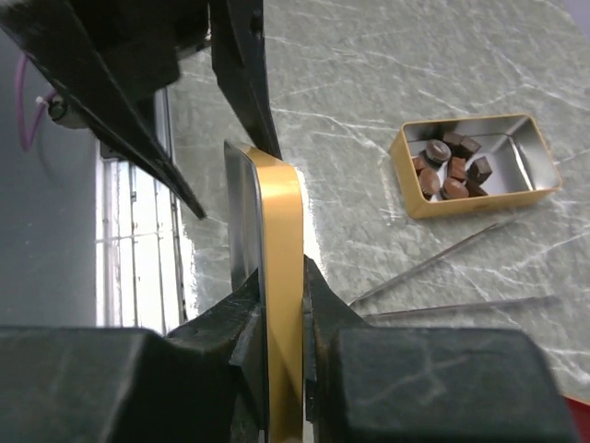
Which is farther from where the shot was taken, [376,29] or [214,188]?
[376,29]

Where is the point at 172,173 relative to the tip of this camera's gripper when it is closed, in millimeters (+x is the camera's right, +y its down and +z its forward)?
(-58, -41, 27)

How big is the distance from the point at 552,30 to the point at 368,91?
37.5 cm

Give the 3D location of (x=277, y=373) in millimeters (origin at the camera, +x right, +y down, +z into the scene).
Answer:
(-7, 43, 101)

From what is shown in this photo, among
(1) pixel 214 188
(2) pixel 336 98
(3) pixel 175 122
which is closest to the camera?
(1) pixel 214 188

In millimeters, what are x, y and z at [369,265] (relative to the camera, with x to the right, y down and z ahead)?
(82, 56, 442)

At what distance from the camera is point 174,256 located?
1.395 feet

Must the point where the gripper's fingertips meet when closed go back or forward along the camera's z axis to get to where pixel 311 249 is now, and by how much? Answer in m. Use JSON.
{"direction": "forward", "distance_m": 0.294}

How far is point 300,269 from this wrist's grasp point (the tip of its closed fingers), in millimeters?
50

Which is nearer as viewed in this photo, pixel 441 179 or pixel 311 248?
pixel 311 248

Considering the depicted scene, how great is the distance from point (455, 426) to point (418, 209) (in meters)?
0.434

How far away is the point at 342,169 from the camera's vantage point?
48.8cm

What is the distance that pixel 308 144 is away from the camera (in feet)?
1.633

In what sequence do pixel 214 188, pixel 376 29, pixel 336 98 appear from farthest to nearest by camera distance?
pixel 376 29 > pixel 336 98 > pixel 214 188

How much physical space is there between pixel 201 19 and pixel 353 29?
1.515 feet

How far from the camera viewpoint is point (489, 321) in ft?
1.405

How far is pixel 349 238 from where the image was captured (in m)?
0.452

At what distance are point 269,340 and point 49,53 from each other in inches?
4.83

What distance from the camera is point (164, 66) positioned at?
19.4 cm

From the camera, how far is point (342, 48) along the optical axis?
56.9 centimetres

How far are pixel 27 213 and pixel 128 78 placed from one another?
348 mm

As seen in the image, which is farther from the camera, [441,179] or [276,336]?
[441,179]

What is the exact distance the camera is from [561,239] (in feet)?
1.565

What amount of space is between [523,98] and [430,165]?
0.715ft

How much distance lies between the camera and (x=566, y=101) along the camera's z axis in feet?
1.864

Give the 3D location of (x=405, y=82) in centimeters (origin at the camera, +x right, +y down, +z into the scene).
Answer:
(15.8, -21.0, 55.3)

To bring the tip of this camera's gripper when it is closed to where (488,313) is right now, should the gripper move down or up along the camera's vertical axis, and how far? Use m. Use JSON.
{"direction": "down", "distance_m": 0.094}
